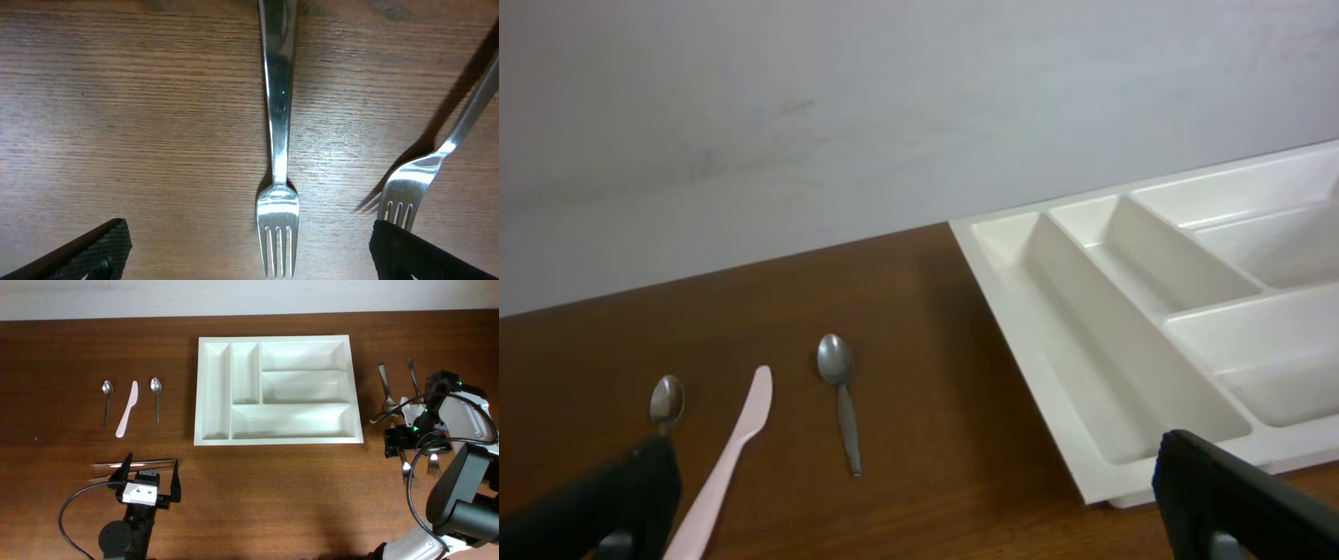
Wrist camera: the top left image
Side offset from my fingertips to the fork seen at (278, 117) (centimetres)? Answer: Right by 1.5 cm
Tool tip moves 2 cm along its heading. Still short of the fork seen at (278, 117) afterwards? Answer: Yep
